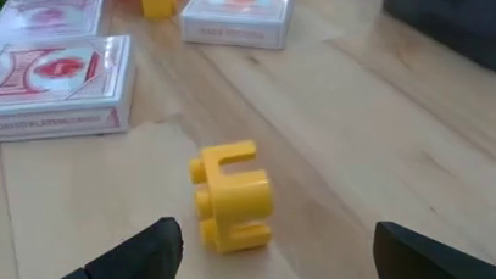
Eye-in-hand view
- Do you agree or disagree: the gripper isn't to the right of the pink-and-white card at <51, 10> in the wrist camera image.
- Disagree.
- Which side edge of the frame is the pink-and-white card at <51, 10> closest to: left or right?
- Left.
